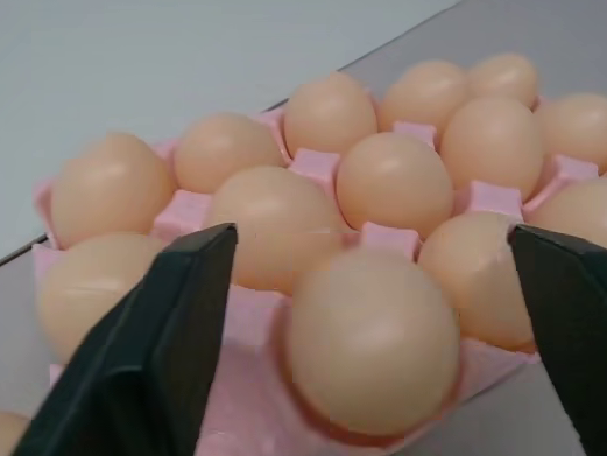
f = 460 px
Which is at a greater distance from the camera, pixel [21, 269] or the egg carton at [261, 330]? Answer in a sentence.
Of pixel [21, 269] and the egg carton at [261, 330], the camera is farther from pixel [21, 269].
